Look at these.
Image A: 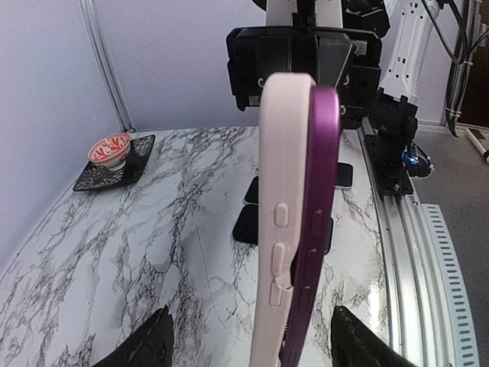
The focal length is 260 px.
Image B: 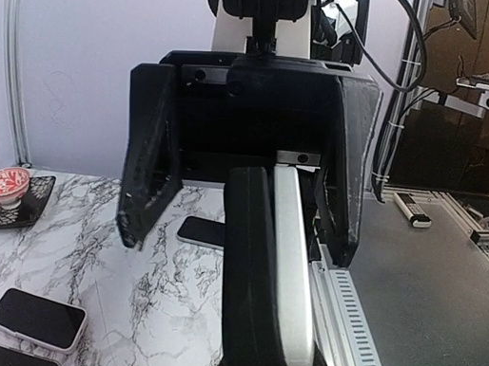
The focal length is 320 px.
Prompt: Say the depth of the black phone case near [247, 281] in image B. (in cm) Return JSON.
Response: {"value_cm": 6.1}

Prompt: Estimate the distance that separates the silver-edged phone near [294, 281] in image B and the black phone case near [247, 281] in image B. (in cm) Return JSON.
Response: {"value_cm": 0.9}

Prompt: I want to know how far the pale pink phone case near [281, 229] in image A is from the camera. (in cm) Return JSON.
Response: {"value_cm": 6.6}

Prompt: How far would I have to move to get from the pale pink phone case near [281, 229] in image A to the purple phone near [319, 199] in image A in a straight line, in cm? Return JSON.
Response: {"value_cm": 1.3}

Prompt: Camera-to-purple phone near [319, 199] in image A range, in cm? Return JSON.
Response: {"value_cm": 6.1}

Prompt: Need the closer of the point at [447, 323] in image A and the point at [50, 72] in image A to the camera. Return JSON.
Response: {"value": "point at [447, 323] in image A"}

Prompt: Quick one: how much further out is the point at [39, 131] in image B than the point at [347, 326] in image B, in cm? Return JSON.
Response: {"value_cm": 35.5}

